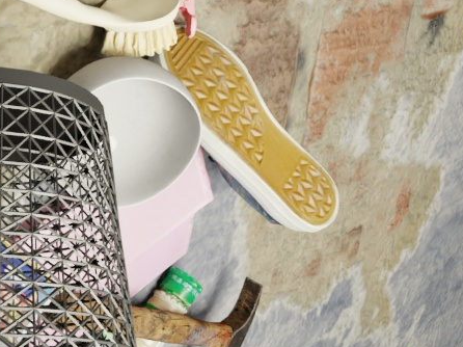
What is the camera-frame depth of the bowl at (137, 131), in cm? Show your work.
Edges: (109, 56), (161, 192)
Actual span across the view ≈ 12.3 cm
Apparent span = √((161 − 109)² + (192 − 56)²) = 146 px
Focal length ≈ 950 px
Distance from the camera = focal length × actual span ÷ apparent span = 950 × 12.3 ÷ 146 = 80.0 cm
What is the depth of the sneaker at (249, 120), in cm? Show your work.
Edges: (178, 32), (328, 226)
Actual span across the view ≈ 22.9 cm
Apparent span = √((328 − 178)² + (226 − 32)²) = 245 px
Distance from the camera = focal length × actual span ÷ apparent span = 950 × 22.9 ÷ 245 = 88.8 cm
